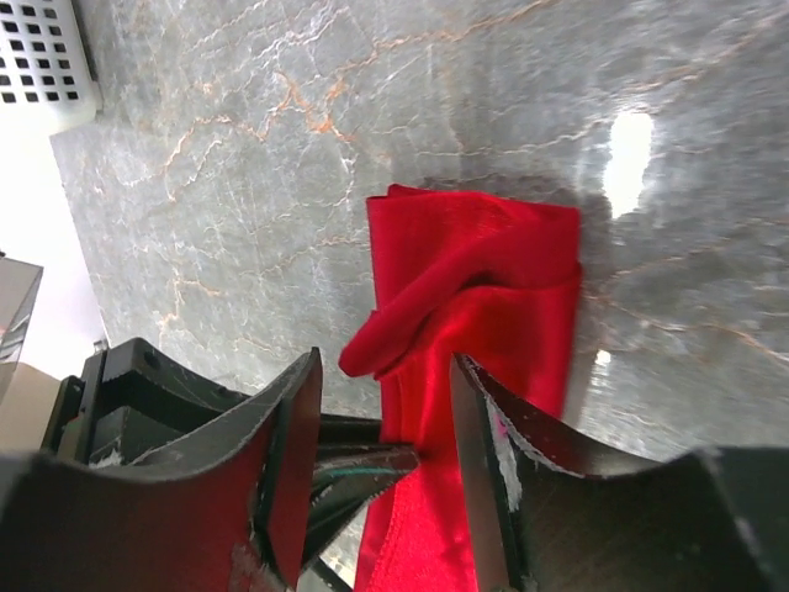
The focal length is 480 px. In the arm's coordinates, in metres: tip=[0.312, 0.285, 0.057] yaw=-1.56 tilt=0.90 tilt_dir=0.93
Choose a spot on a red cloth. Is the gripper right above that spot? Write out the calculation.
Red cloth: pixel (477, 270)
Spot straight below the gripper: (449, 333)
Gap right in the image ~ 0.013 m
Gap up in the image ~ 0.026 m
Image right, in the arm's axes = (cos(yaw), sin(yaw)) = (cos(-1.56), sin(-1.56)) = (0.011, -1.000)
Image up, in the arm's axes = (-sin(yaw), cos(yaw)) = (1.000, 0.011)
Move = gap right * image right + gap up * image up = 0.013 * (0.011, -1.000) + 0.026 * (1.000, 0.011) = (0.026, -0.013) m
Target = tip + move = (0.312, 0.285) + (0.026, -0.013) = (0.338, 0.272) m
Distance to move = sqrt(0.026**2 + (-0.013)**2) = 0.029 m
Lined up (within 0.02 m)? 0.029 >= 0.02, so no
